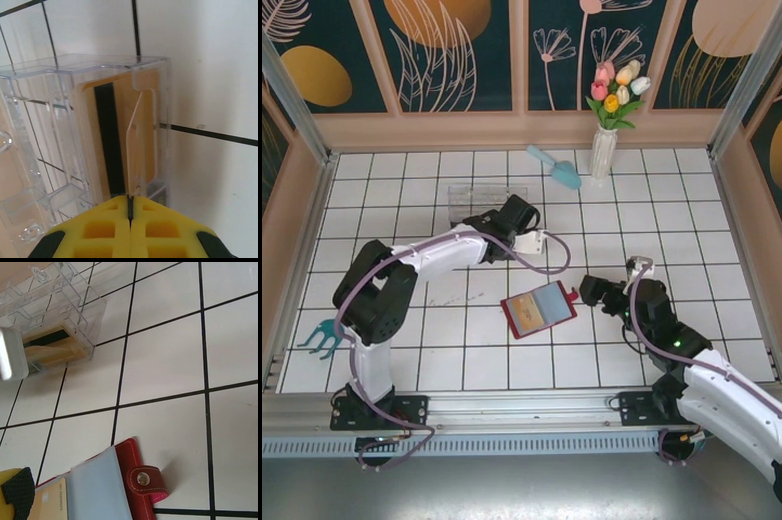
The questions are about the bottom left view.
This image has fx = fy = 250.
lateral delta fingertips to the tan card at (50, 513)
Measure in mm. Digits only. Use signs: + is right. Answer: -97
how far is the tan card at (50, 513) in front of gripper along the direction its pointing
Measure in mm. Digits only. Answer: 93
